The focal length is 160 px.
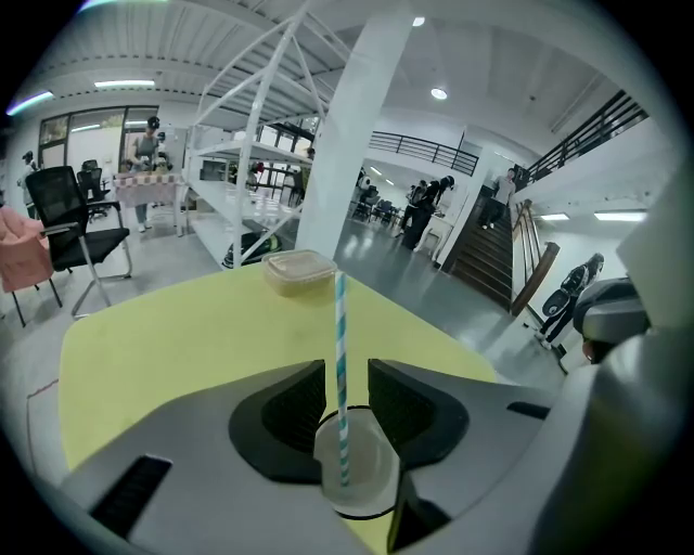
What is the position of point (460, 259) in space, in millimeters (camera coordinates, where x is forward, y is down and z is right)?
(2434, -339, 1960)

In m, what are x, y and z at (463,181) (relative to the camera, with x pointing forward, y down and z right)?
(4.272, -3.273, 3.958)

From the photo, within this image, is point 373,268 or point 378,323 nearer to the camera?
point 378,323

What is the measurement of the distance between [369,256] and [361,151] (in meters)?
1.262

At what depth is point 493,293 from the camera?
209.6cm

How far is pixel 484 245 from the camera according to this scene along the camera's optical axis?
265.7cm

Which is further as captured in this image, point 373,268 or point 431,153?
point 431,153

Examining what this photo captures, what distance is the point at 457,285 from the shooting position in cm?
212.4

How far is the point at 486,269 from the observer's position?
2.327m

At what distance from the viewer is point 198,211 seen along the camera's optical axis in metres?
1.960

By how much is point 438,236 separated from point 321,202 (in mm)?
2687

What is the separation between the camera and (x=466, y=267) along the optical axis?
237.7 cm

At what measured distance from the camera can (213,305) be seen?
243mm

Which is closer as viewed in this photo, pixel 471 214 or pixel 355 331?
pixel 355 331

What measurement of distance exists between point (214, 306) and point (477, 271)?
3.225 metres

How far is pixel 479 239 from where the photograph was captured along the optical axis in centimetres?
273.3

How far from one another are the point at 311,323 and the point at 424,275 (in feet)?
6.824
